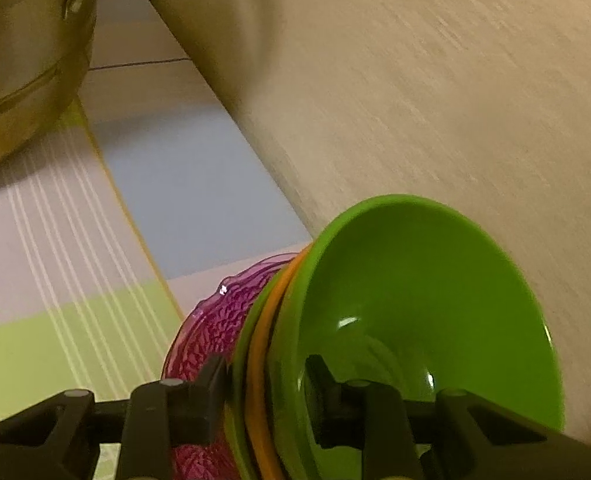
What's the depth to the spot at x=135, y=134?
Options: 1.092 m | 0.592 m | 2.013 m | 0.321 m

0.321 m

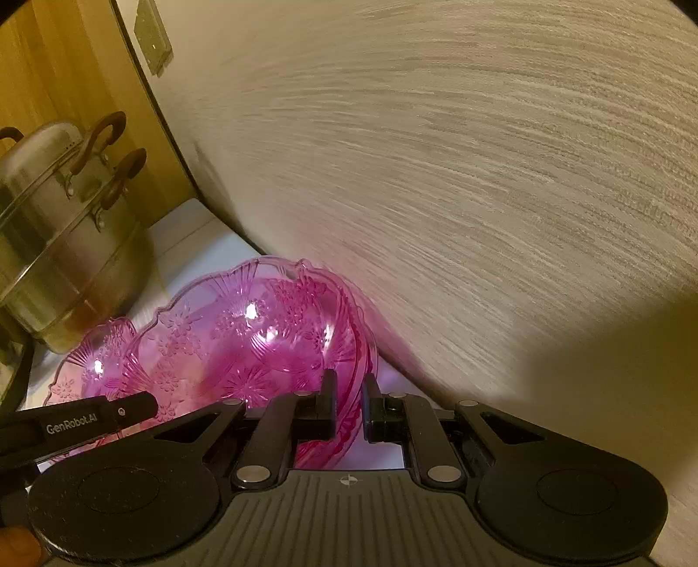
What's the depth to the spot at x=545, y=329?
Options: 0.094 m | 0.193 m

0.094 m

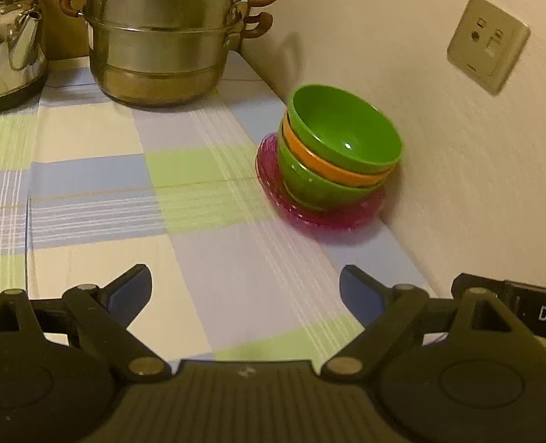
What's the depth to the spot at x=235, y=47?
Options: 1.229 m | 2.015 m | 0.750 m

0.750 m

